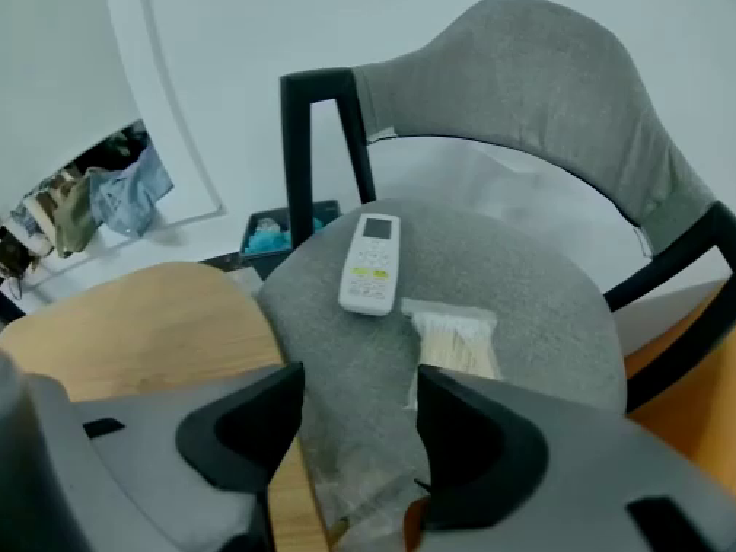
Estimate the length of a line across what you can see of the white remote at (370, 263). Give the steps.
Actual size ≈ 5.5 cm
Edge pixels: (345, 261), (398, 267)
Apparent size = sqrt((398 - 345)^2 + (267 - 261)^2) = 53 px
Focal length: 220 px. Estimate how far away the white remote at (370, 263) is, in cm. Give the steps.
Depth = focal length * actual size / apparent size = 220 * 5.5 / 53 = 22.8 cm
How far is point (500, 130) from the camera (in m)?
0.317
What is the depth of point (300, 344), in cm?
18.6
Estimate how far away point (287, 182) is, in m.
0.262
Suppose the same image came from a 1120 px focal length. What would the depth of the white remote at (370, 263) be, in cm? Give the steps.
Depth = focal length * actual size / apparent size = 1120 * 5.5 / 53 = 116.2 cm
